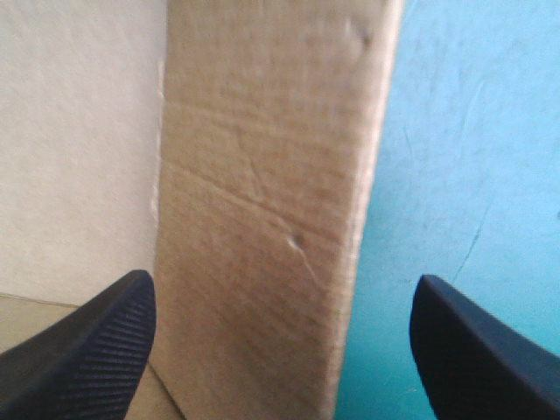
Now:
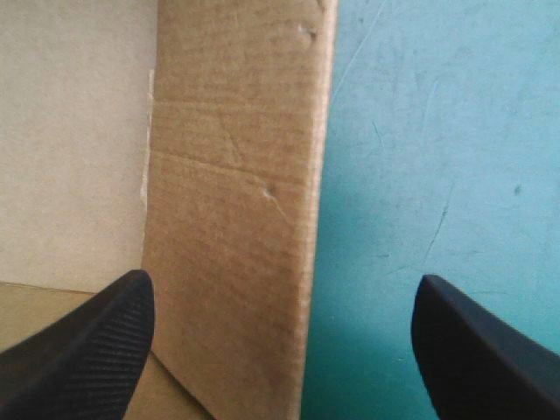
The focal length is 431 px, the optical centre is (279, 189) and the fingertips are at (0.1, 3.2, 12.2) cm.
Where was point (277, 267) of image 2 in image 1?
[302, 334]
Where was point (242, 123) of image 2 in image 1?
[265, 149]
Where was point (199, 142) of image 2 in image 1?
[213, 160]
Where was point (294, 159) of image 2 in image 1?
[329, 209]
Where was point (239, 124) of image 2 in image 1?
[261, 149]
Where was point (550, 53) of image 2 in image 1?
out of view
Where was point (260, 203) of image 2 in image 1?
[284, 253]
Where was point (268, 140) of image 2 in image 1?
[296, 177]
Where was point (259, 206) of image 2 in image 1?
[283, 255]
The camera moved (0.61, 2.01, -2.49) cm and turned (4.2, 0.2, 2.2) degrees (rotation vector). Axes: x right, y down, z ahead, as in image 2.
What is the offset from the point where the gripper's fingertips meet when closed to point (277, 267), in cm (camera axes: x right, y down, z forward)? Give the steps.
In image 1: (302, 334)
Lens distortion: small
With the camera's turn undone = (302, 334) rotated by (-4.2, -0.2, -2.2) degrees = (307, 369)
Disparity in y = 369 - 267 = 102 px
Pixels from centre = 369 - 189 = 180 px
Depth = (focal length * move down - pixels from centre * move ahead) / disparity = (431 * 2.01 - 180 * (-2.49)) / 102 = (866.31 - (-448.2)) / 102 = 1314.51 / 102 = 12.9 cm
Right of the camera = (x - centre x) * depth / focal length = (277 - 279) * 12.9 / 431 = -0.1 cm
Down from the camera = (y - centre y) * depth / focal length = (267 - 189) * 12.9 / 431 = 2.3 cm
From the fingertips = (right, down, depth) - fingertips = (-0.1, 2.3, 12.9) - (0.1, 3.2, 12.2) = (-0.2, -0.9, 0.7) cm
Between the fingers? maybe
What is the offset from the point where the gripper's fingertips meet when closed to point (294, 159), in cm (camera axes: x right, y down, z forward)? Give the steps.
In image 1: (329, 209)
Lens distortion: small
With the camera's turn undone = (329, 209) rotated by (-4.2, -0.2, -2.2) degrees = (329, 239)
Disparity in y = 239 - 159 = 80 px
Pixels from centre = 239 - 189 = 50 px
Depth = (focal length * move down - pixels from centre * move ahead) / disparity = (431 * 2.01 - 50 * (-2.49)) / 80 = (866.31 - (-124.5)) / 80 = 990.81 / 80 = 12.4 cm
Right of the camera = (x - centre x) * depth / focal length = (294 - 279) * 12.4 / 431 = 0.4 cm
Down from the camera = (y - centre y) * depth / focal length = (159 - 189) * 12.4 / 431 = -0.9 cm
From the fingertips = (right, down, depth) - fingertips = (0.4, -0.9, 12.4) - (0.1, 3.2, 12.2) = (0.3, -4.1, 0.2) cm
Between the fingers? no
